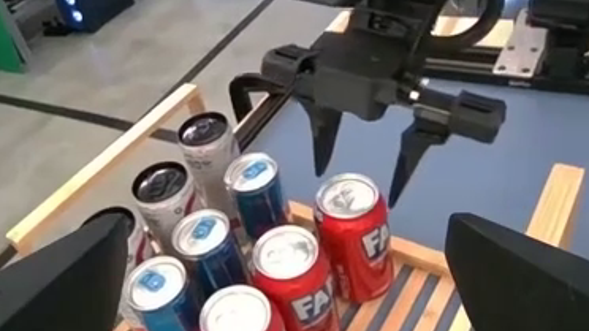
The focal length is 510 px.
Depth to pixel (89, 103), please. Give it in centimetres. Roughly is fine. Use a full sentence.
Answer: The distance between the lens and pixel (89, 103) is 239 centimetres.
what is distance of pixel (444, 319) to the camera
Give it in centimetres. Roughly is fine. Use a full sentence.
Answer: The camera is separated from pixel (444, 319) by 50 centimetres.
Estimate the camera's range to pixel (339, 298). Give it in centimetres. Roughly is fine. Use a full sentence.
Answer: Pixel (339, 298) appears at a camera distance of 53 centimetres.
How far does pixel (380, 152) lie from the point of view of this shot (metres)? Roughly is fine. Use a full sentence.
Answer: The camera is separated from pixel (380, 152) by 0.71 metres.
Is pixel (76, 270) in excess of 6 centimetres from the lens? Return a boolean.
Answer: True
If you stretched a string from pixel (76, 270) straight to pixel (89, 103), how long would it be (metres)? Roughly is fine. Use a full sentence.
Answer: The Euclidean distance from pixel (76, 270) to pixel (89, 103) measures 2.52 metres.
